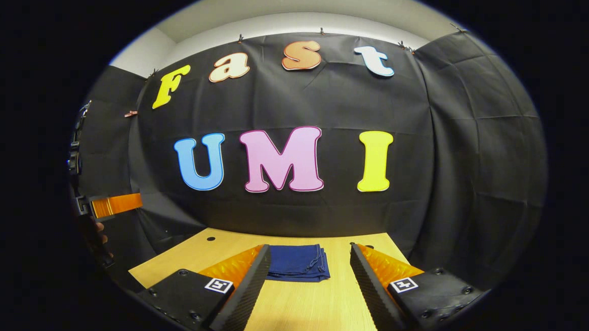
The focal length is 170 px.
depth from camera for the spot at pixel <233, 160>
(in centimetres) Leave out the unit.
74.0
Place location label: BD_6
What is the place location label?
BD_6
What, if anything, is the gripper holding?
Nothing; it looks open and empty.
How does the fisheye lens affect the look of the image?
It gives a rounded, distorted view with black corners, though the scene is fairly clear and well lit.
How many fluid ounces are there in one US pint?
There are 16 US fluid ounces in one US pint.
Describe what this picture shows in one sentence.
A fisheye view shows a two-fingered gripper facing a light wooden table with a folded dark blue cloth item on it, in front of a black curtain with colourful letters reading "Fast UMI".
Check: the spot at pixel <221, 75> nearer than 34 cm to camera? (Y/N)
N
